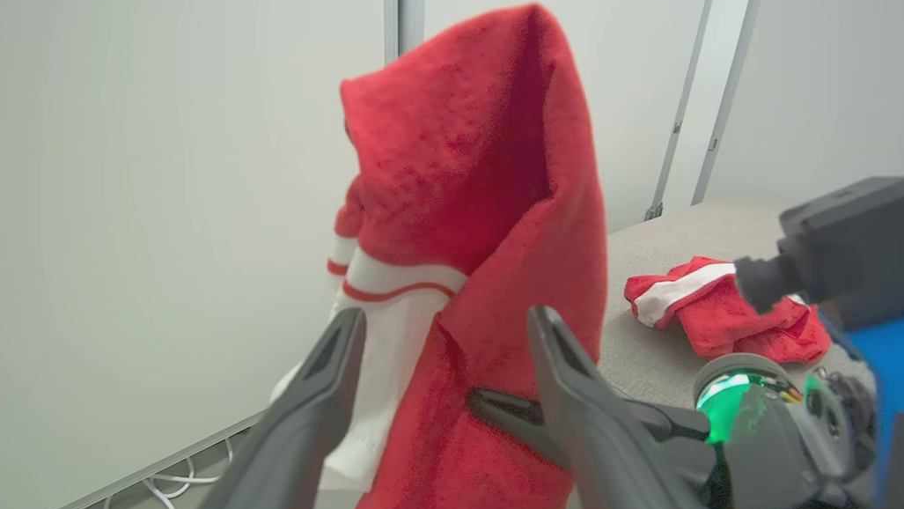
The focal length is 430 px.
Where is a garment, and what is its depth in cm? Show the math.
Pixel: (690, 295)
Edge pixels: (652, 275), (814, 362)
Span in the image = √((814 − 652)² + (362 − 275)²) = 184 px
Physical span ≈ 18.1 cm
Distance from the camera = focal length × physical span / span in the image = 430 × 18.1 / 184 = 42.3 cm
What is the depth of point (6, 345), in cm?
46.7
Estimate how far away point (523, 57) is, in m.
0.10
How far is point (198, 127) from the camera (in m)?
0.53
